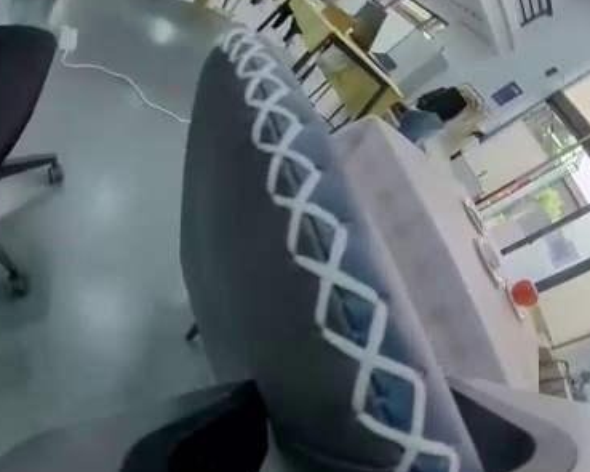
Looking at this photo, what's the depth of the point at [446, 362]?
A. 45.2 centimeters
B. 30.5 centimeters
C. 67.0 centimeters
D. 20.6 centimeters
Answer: B. 30.5 centimeters
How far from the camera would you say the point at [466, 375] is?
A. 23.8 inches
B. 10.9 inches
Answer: B. 10.9 inches
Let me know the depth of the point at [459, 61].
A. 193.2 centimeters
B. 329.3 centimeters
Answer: B. 329.3 centimeters
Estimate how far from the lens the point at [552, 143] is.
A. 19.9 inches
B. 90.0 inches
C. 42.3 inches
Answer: B. 90.0 inches
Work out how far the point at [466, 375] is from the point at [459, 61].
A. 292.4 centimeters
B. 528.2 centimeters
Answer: B. 528.2 centimeters
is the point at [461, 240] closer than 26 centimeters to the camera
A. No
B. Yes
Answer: A. No
